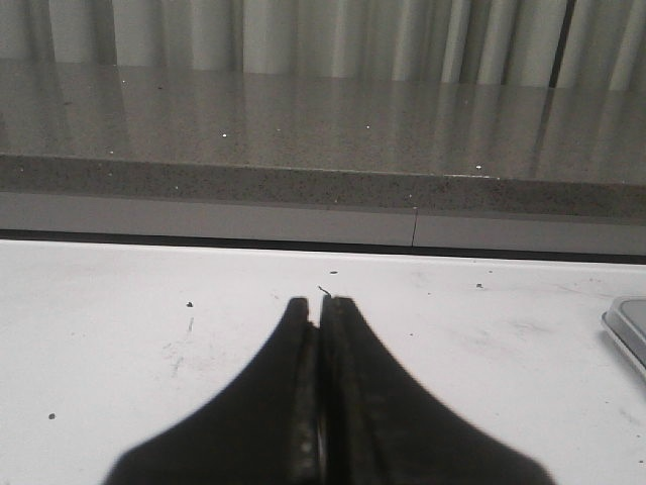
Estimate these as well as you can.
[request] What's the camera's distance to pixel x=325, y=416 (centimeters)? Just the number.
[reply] 9.3
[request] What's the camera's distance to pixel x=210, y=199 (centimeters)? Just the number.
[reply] 52.8
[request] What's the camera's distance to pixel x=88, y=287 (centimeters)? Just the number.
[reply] 46.3
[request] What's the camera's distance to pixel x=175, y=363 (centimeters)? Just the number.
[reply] 37.4
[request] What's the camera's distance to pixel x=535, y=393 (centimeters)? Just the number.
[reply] 36.1
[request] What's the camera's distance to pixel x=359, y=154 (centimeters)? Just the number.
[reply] 56.9
